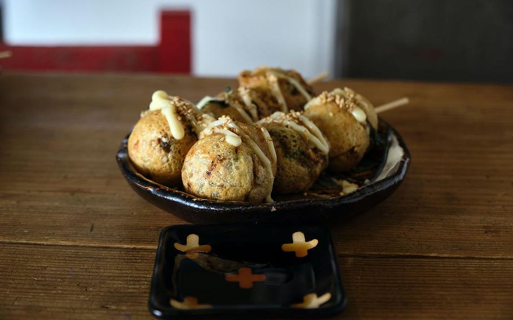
(1) The grilled octopus ball @ column 229, row 168 less wide than 0.07 metres?
Solution: yes
(2) Distance from camera: which is greater, the wooden skewer @ column 392, row 105 or the dark ceramic dish @ column 285, row 203?
Solution: wooden skewer
